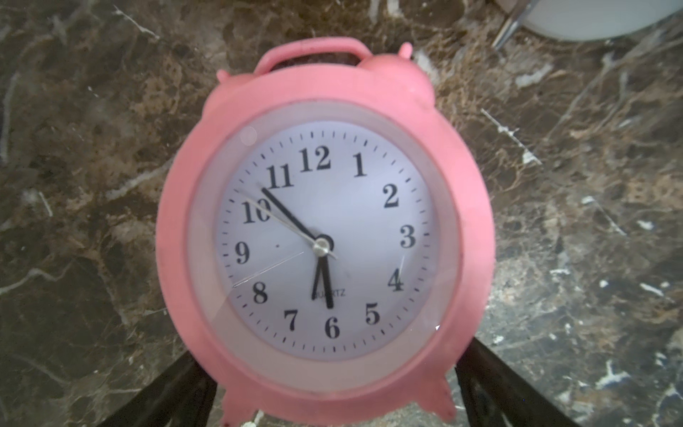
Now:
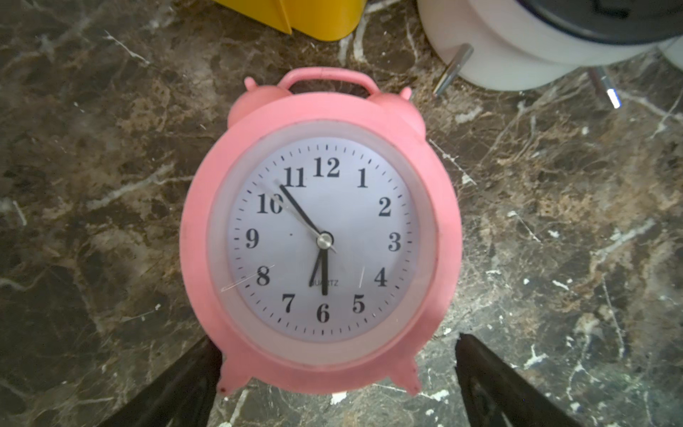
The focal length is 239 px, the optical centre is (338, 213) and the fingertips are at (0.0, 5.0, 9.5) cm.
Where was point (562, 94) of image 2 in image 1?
[668, 39]
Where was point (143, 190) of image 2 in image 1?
[159, 178]
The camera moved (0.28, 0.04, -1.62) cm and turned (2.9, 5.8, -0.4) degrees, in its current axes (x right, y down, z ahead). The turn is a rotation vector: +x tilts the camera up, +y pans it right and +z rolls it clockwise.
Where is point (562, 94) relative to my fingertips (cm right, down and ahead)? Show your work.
Same point in image 1: (668, 39)
Lens distortion: small
With the camera's turn undone = (668, 39) rotated by (-2.9, -5.8, 0.4) degrees = (599, 77)
Parallax in x = 599 - 562 = 37 px
Pixels from centre = 599 - 338 = 261 px
Depth = (focal length * move right - pixels from centre * move ahead) / parallax = (239 * 0.28 - 261 * (-1.62)) / 37 = (66.92 - (-422.82)) / 37 = 489.74 / 37 = 13.2 cm
Right of the camera ~ 12.4 cm
Down from the camera ~ -6.2 cm
Offset = (right, down, depth) - fingertips = (12.4, -6.2, 13.2) - (0.0, 5.0, 9.5) = (12.4, -11.2, 3.7) cm
Between the fingers? no
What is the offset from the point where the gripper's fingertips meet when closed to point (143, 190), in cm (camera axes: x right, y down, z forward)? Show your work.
Same point in image 1: (159, 178)
Lens distortion: small
With the camera's turn undone = (159, 178) rotated by (-2.9, -5.8, 0.4) degrees = (120, 186)
Parallax in x = 120 - 143 = -23 px
Pixels from centre = 120 - 338 = -218 px
Depth = (focal length * move right - pixels from centre * move ahead) / parallax = (239 * 0.28 - (-218) * (-1.62)) / (-23) = (66.92 - 353.16) / (-23) = -286.24 / (-23) = 12.4 cm
Right of the camera = (x - centre x) * depth / focal length = (143 - 338) * 12.4 / 239 = -10.1 cm
Down from the camera = (y - centre y) * depth / focal length = (190 - 213) * 12.4 / 239 = -1.2 cm
Offset = (right, down, depth) - fingertips = (-10.1, -1.2, 12.4) - (0.0, 5.0, 9.5) = (-10.1, -6.2, 2.9) cm
Between the fingers? no
